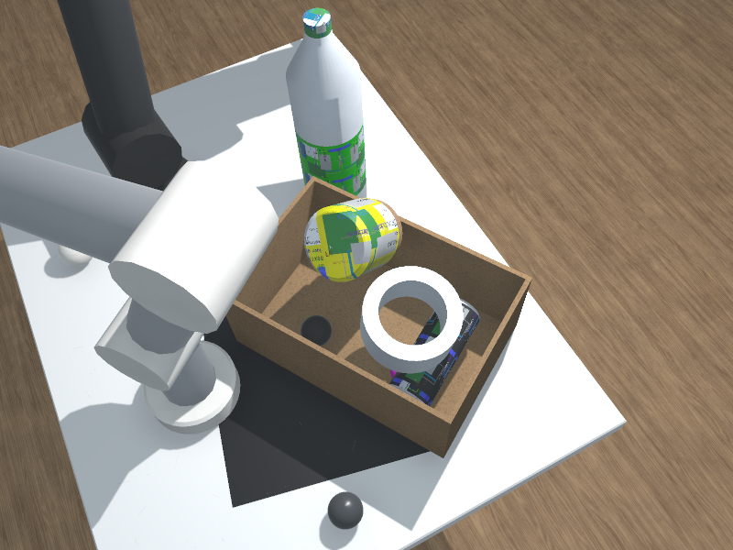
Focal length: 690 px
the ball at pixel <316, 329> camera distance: 0.847 metres
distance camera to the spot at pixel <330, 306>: 0.906 metres
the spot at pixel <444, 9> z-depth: 2.163 metres
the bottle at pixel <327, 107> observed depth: 0.795 metres
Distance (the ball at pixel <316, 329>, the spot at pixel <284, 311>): 0.077 metres
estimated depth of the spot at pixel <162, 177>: 0.917 metres
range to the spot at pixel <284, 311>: 0.905 metres
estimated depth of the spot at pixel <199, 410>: 0.804 metres
